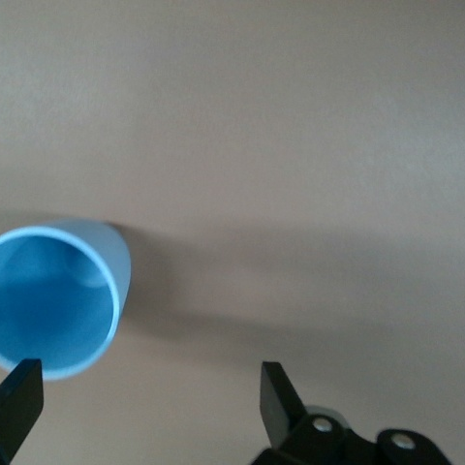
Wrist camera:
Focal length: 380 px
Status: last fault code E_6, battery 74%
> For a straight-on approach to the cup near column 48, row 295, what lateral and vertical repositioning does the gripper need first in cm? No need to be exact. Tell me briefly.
That's 8 cm to the left and 1 cm up.
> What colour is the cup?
The cup is light blue.
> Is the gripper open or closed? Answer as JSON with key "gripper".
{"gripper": "open"}
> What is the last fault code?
The code is E_6.
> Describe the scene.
A blue cup sits at the left on a plain greyish-beige surface, casting a soft shadow to the right. Two black gripper fingers show along the bottom edge, and the rest of the surface is bare.
